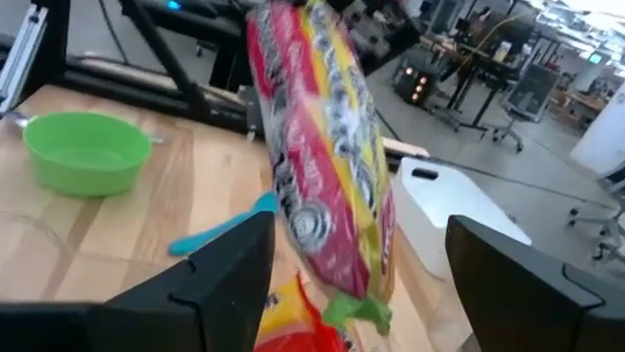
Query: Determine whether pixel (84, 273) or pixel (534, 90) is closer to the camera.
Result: pixel (84, 273)
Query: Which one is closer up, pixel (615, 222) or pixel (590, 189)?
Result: pixel (615, 222)
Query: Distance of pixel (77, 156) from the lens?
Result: 17.6 inches
